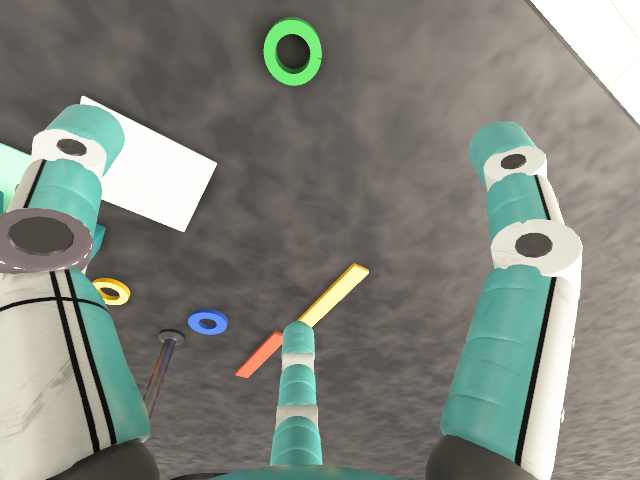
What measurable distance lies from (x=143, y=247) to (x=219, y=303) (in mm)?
153

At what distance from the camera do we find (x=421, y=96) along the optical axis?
33.4 cm

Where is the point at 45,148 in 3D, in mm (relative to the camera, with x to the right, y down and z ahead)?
(-60, -20, 70)

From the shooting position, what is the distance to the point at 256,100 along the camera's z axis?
0.331 meters

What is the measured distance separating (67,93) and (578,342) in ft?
3.052

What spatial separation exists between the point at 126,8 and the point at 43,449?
0.354 meters

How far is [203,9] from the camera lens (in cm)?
28.0

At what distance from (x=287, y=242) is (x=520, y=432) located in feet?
1.383

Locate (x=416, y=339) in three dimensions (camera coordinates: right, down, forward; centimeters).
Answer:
(19.1, 19.7, 63.7)

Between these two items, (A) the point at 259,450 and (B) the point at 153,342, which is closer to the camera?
(B) the point at 153,342

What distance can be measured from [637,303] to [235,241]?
71.7cm

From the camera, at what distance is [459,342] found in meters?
0.650

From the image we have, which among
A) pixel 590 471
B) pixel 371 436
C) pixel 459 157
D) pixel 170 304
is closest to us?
pixel 459 157

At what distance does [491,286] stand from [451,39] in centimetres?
32.3

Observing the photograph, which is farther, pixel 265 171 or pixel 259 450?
pixel 259 450

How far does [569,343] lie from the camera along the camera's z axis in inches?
2.10

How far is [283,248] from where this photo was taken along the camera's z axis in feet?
1.530

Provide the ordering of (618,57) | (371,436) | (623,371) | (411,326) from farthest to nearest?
(618,57), (371,436), (623,371), (411,326)

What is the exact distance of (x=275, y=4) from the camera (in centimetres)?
28.0

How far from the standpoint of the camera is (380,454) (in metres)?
1.100

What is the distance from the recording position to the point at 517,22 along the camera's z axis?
0.967ft

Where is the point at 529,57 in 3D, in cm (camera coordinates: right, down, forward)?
(20.4, -17.8, 31.4)

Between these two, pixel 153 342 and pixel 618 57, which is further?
pixel 618 57
